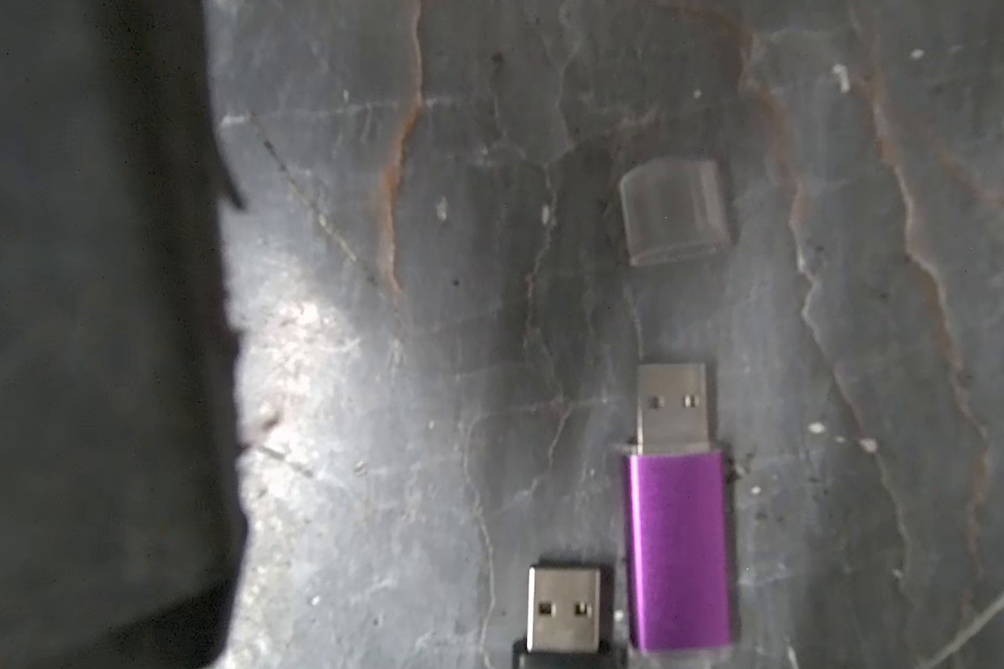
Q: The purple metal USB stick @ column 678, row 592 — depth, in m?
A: around 0.09m
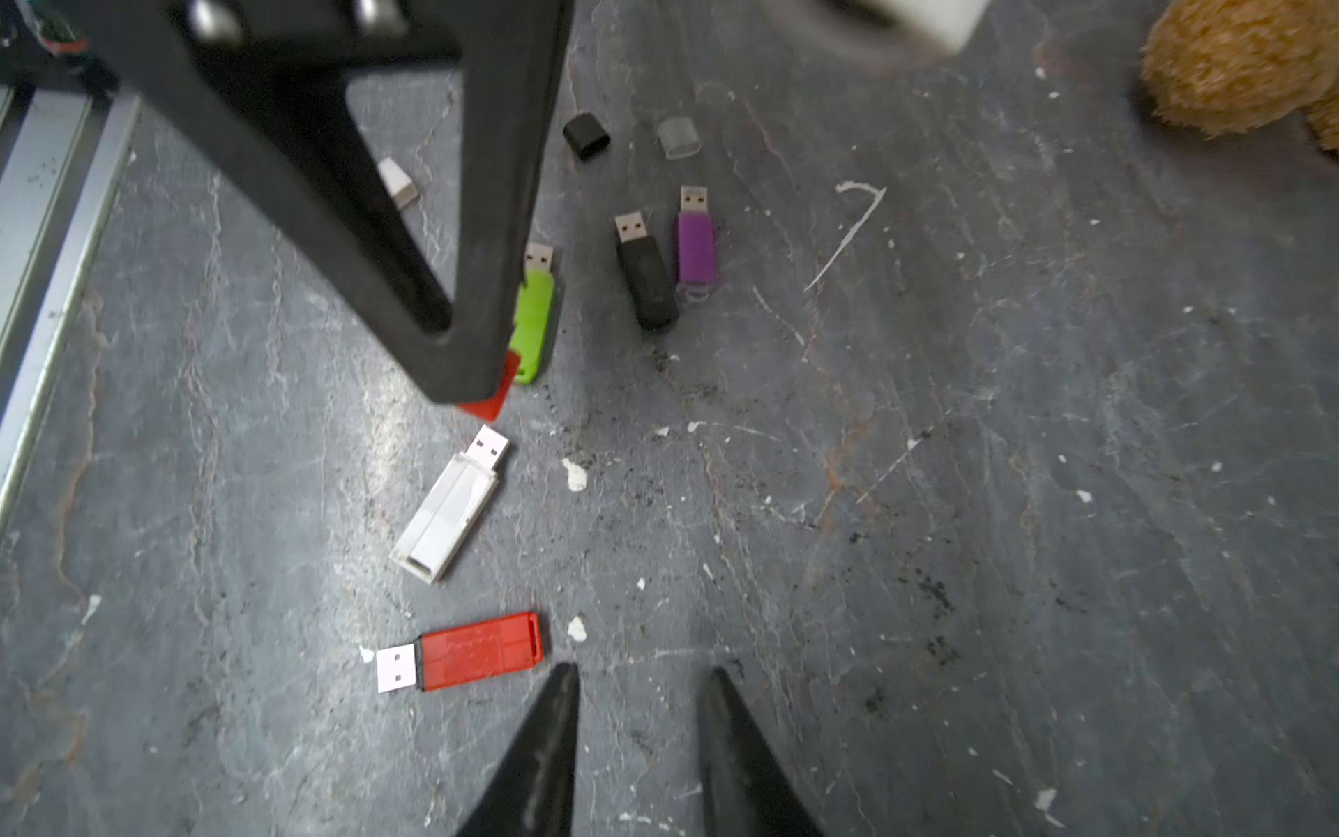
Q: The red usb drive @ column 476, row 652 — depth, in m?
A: around 0.16m
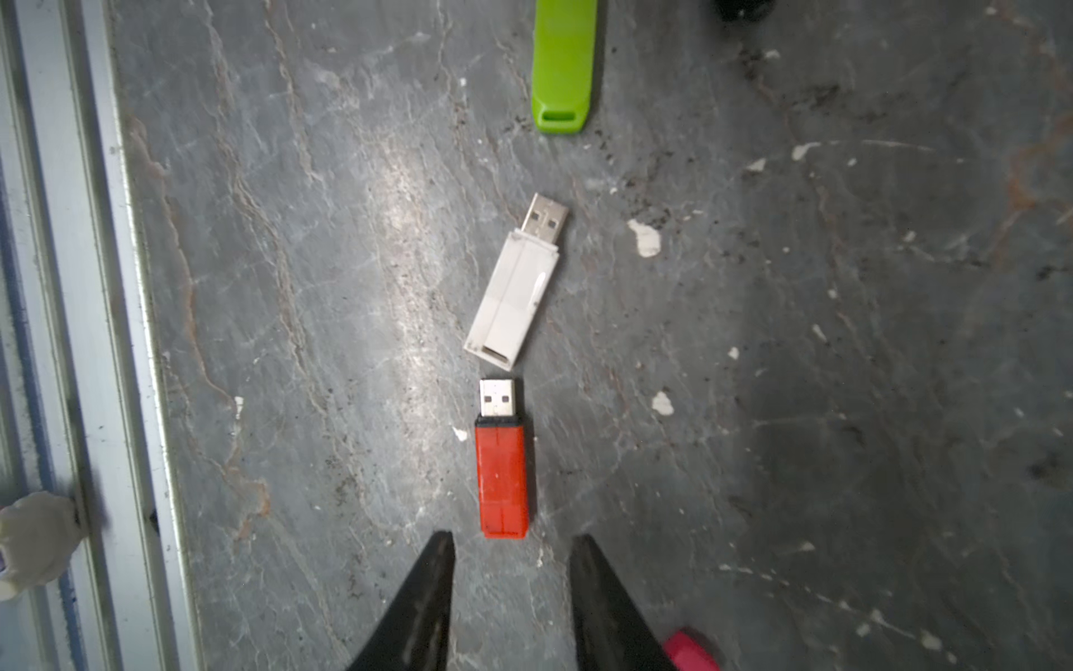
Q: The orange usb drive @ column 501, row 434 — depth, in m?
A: around 0.13m
